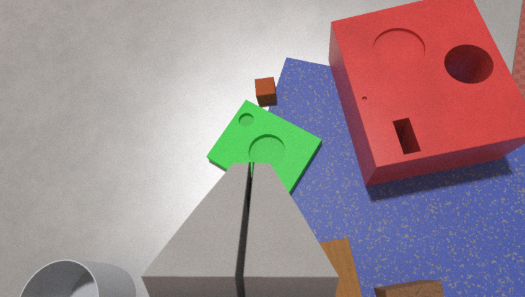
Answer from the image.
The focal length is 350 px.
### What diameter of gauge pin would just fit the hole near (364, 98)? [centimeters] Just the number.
0.5

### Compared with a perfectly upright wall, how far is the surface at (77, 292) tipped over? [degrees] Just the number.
90

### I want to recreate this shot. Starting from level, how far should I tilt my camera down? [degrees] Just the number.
69

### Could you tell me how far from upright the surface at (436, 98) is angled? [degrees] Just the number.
90

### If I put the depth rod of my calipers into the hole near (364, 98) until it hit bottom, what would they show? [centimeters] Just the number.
0.3

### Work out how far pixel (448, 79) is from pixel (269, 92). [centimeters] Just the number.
19.7

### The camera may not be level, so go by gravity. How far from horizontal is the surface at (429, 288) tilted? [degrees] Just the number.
32

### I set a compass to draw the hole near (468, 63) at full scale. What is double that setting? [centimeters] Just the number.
4.6

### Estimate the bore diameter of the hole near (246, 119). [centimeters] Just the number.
1.9

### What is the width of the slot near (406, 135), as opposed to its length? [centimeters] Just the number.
1.6

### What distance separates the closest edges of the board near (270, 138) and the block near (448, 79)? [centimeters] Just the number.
3.6

